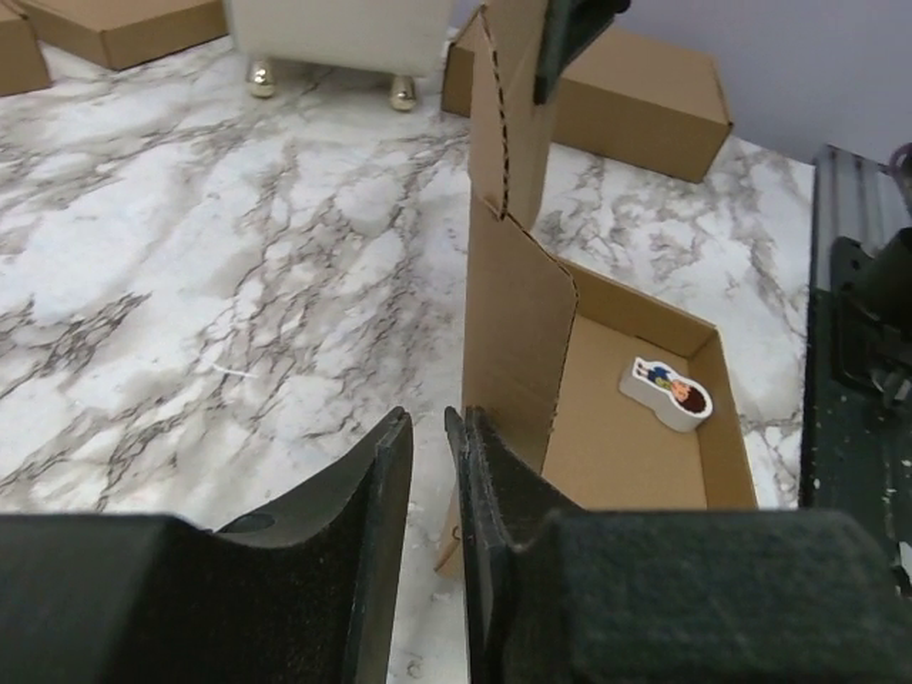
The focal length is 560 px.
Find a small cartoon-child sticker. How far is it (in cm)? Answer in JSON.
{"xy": [676, 398], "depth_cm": 31.3}
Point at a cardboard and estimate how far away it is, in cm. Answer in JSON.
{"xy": [118, 34], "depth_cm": 46.6}
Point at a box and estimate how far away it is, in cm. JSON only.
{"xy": [641, 100], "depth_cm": 49.1}
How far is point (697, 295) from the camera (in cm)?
41.7
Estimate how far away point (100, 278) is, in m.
0.320
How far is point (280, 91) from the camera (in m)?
0.504
